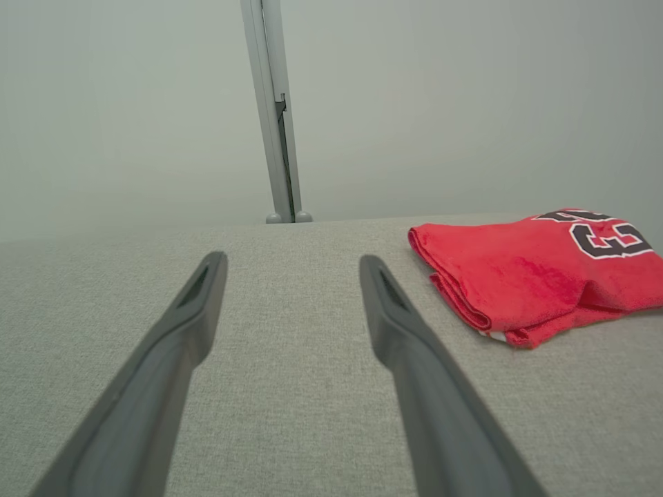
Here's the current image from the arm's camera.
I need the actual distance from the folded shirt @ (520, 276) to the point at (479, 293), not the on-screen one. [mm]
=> 42
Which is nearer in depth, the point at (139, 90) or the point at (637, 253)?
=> point at (637, 253)
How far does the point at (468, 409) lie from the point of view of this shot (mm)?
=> 65
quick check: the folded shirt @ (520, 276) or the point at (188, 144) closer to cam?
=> folded shirt @ (520, 276)
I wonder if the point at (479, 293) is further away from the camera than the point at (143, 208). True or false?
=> false
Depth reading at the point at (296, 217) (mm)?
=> 784
